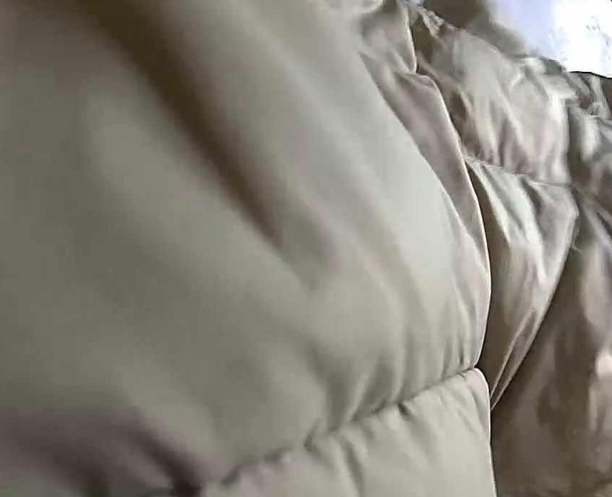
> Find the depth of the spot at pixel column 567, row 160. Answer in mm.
About 160 millimeters
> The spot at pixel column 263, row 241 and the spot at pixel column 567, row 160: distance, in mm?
About 152 millimeters
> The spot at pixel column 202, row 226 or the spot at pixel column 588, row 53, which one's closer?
The spot at pixel column 202, row 226
